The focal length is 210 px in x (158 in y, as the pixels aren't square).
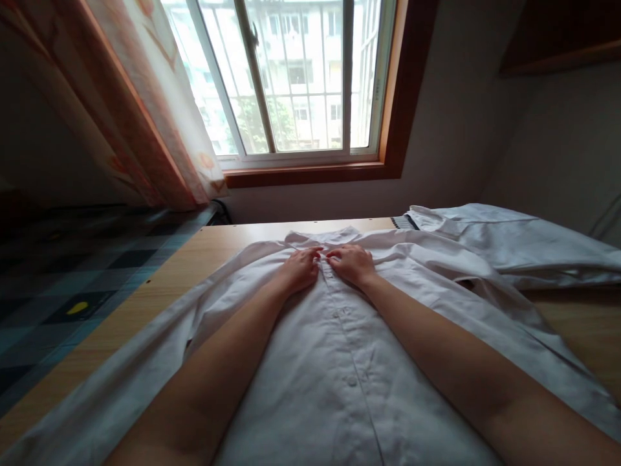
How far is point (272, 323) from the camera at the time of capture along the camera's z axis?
0.31 meters

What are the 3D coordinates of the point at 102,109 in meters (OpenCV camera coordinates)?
(-0.673, -0.536, 0.725)

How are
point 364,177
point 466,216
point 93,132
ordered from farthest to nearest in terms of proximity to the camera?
point 364,177
point 93,132
point 466,216

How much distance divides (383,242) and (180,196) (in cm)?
88.7

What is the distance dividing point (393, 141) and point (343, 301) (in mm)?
1029

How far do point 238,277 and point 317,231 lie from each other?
28.5cm

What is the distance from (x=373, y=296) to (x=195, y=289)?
300 mm

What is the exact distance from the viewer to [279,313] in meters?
0.34

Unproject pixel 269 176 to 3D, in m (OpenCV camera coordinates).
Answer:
(-0.216, -0.400, 1.122)

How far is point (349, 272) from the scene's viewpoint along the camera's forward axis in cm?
37.7

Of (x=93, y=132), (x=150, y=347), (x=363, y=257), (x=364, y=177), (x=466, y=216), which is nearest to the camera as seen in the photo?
(x=150, y=347)

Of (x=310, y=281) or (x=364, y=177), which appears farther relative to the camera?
(x=364, y=177)

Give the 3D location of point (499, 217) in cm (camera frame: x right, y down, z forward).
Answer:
(51.9, -5.6, 53.3)

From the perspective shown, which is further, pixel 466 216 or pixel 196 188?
pixel 196 188

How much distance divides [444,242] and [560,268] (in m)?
0.19

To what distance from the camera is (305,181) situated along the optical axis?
1.15 metres

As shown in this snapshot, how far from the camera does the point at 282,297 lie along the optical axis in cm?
34.1

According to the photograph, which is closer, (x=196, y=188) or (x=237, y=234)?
(x=237, y=234)

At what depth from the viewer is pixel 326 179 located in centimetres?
116.0

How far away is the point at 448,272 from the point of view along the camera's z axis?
0.37m

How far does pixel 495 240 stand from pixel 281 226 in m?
0.56

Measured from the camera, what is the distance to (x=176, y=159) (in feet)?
2.83

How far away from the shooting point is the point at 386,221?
63.1cm
